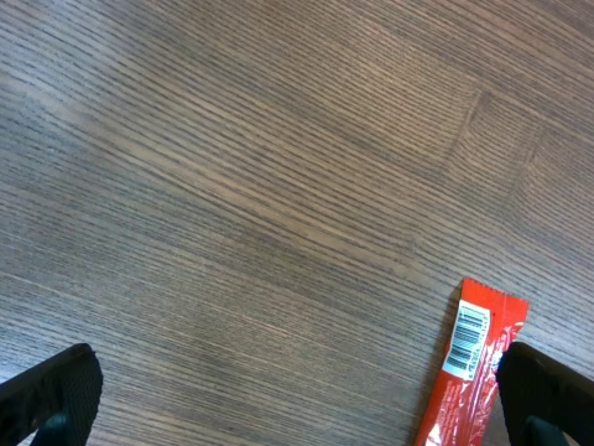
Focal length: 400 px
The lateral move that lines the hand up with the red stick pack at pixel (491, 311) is 3.4 inches right.
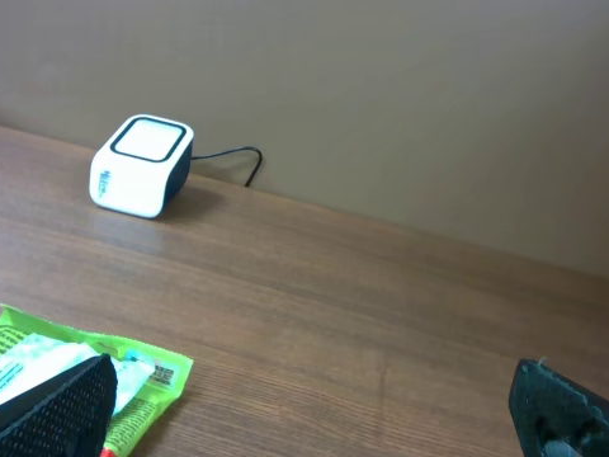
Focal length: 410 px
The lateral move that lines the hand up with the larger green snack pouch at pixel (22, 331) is 7.7 inches left.
